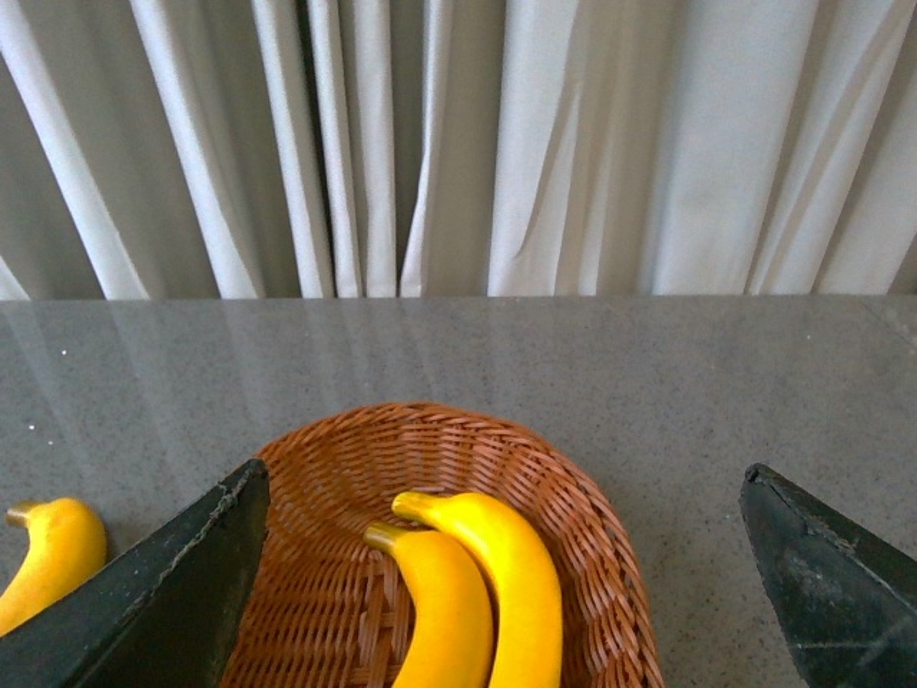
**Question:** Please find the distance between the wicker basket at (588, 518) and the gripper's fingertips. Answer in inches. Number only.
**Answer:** 9.0

